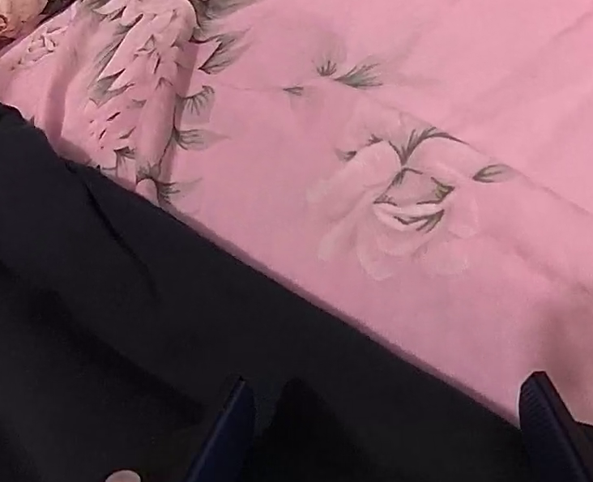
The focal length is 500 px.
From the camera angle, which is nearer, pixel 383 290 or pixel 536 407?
pixel 536 407

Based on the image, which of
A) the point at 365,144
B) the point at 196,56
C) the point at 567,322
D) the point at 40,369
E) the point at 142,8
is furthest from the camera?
the point at 142,8

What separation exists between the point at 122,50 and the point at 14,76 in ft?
0.333

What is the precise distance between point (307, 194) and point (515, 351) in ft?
0.284

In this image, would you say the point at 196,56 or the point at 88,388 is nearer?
the point at 88,388

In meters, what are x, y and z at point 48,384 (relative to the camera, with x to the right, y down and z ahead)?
(-0.082, 0.044, 0.143)

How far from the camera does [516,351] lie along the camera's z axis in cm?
12.6

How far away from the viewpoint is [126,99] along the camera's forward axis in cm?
23.5

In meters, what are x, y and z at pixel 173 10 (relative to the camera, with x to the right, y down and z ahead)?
(-0.079, -0.137, 0.273)

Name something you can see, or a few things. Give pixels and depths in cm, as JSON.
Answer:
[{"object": "pink floral sheet", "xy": [560, 53], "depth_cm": 17.6}]

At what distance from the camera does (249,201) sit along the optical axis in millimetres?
179

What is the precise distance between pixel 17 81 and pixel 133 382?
25.4 cm

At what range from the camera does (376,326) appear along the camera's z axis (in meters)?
0.142

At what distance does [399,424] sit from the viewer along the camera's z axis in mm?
124

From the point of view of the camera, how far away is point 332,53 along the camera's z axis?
0.686ft

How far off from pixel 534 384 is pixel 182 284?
111 millimetres

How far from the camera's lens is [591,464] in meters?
0.070

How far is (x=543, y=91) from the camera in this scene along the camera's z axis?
0.551ft
